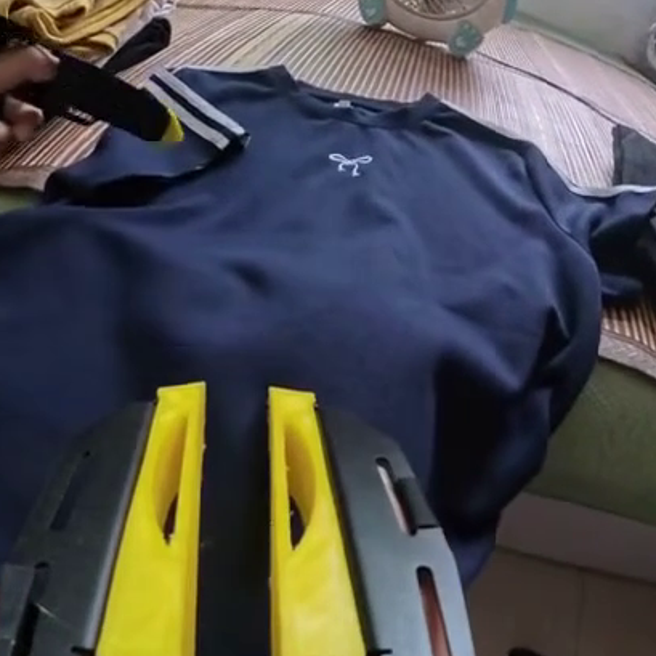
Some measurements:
Prompt: So how far away from us is the surface at (536, 108) in this picture?
1. 146 cm
2. 72 cm
3. 17 cm
4. 35 cm
Response: 2.

Prompt: Could you estimate how far the surface at (615, 642) is from the camera?
1. 38 cm
2. 126 cm
3. 70 cm
4. 21 cm
Response: 3.

Prompt: Give the depth of the surface at (507, 52) relative to the camera.
1. 667 cm
2. 97 cm
3. 351 cm
4. 184 cm
Response: 2.

Prompt: If I'm looking through this camera, how far away is the surface at (268, 18)?
1. 79 cm
2. 52 cm
3. 121 cm
Response: 1.

